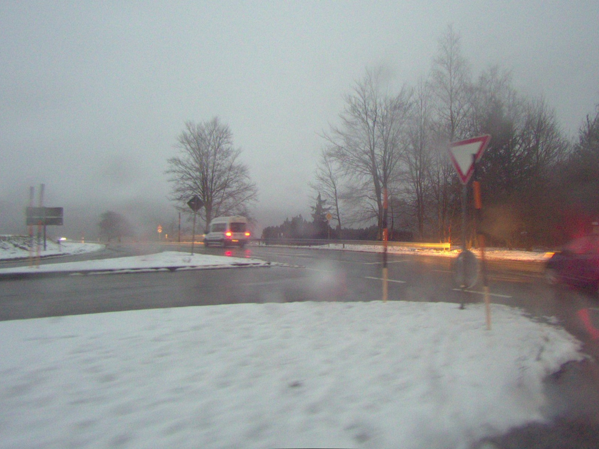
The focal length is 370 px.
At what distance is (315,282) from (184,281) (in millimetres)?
3230

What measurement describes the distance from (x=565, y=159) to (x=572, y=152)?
9.18ft

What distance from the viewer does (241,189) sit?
45.6m

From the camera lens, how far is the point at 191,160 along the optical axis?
44694mm

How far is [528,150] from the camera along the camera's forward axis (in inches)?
1004

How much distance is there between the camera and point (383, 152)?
35.2m

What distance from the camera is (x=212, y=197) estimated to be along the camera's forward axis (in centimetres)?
5031

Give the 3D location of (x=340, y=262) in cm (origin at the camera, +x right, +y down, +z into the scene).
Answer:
(167, 151, 1497)

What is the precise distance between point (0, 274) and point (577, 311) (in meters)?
13.1

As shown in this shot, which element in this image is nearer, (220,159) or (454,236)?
(454,236)

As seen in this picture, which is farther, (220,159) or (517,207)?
(220,159)

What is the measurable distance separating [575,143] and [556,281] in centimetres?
2849

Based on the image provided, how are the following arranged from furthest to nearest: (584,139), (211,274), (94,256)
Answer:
1. (584,139)
2. (94,256)
3. (211,274)

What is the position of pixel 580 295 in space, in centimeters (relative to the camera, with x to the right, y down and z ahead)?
(635, 153, 804)

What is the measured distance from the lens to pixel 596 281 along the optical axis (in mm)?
7697

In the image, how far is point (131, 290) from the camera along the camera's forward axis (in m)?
7.97

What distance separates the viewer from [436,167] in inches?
247

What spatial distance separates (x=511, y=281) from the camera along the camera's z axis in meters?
10.1

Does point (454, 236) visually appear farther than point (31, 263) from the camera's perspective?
Yes

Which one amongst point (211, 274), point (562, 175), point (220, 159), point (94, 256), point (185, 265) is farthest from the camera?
point (220, 159)

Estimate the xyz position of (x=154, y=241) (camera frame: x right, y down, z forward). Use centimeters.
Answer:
(-2415, 280, 6249)

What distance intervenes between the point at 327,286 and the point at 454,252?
1487cm

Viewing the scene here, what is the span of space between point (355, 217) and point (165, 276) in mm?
27907
